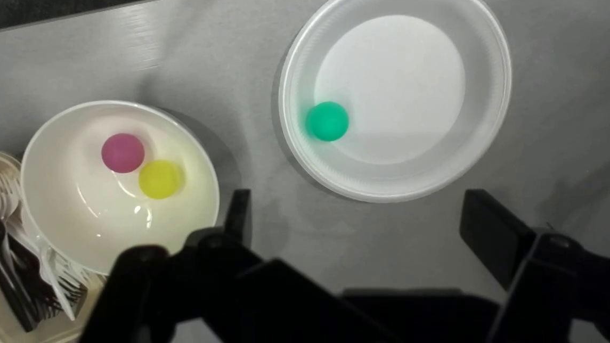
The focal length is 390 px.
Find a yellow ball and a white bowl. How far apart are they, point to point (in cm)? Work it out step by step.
Yellow ball: pixel (160, 178), depth ≈ 38.9 cm
White bowl: pixel (399, 53), depth ≈ 38.8 cm
Offset in the image plane ≈ 26.8 cm
Depth offset = 38.9 - 38.8 = 0.1 cm
Straight-line distance = √(offset in the image plane² + depth offset²) = √(26.8² + 0.1²) = 26.8 cm
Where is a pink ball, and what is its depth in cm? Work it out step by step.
Location: (122, 147)
Opposite edges: (123, 133), (123, 172)
Size in pixels = 172 - 133 = 39 px
True size ≈ 3.8 cm
Distance from the camera = focal length × true size / size in pixels = 390 × 3.8 / 39 = 38.0 cm
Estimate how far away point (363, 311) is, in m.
0.085
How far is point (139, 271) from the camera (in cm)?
10.1
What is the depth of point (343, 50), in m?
0.387
